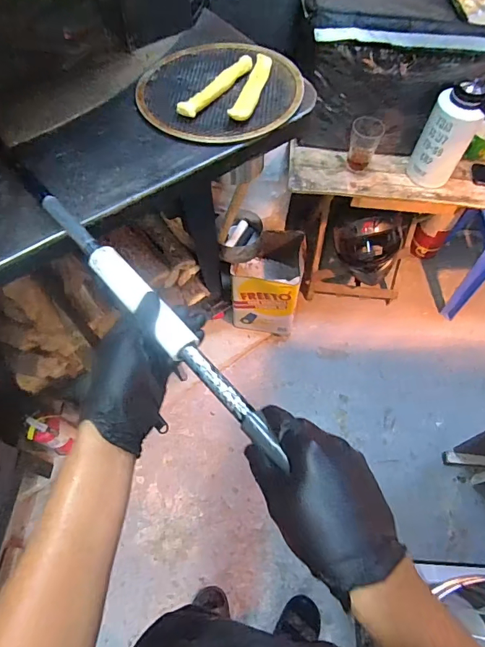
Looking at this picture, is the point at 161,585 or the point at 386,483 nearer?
the point at 161,585

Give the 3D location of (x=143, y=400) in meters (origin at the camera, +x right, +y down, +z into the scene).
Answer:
(-0.091, 0.070, 0.385)

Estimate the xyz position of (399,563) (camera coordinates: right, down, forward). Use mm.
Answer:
(110, 168, 291)

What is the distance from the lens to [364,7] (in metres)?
1.021

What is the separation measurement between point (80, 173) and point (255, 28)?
1.017 meters

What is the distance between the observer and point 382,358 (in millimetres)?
1696

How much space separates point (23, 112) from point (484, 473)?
1598 mm

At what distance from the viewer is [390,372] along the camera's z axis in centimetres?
168.1

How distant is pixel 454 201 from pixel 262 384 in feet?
3.024

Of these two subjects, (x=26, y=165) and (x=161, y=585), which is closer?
(x=26, y=165)

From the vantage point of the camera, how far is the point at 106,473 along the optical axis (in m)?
0.353

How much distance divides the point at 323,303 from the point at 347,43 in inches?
38.80

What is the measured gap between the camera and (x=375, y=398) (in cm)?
161.9

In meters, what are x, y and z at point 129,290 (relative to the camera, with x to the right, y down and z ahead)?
(-0.120, -0.035, 0.449)

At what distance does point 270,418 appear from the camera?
0.382 m

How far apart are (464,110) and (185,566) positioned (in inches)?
59.28

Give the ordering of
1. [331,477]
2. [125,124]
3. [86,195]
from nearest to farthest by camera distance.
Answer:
[331,477] → [86,195] → [125,124]

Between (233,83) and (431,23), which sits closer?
(233,83)

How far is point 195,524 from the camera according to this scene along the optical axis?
1406 mm

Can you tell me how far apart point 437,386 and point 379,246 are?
596 millimetres

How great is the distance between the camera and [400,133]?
121.8 cm

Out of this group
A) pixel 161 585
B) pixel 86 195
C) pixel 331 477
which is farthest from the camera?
pixel 161 585

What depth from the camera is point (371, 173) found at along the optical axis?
4.059ft
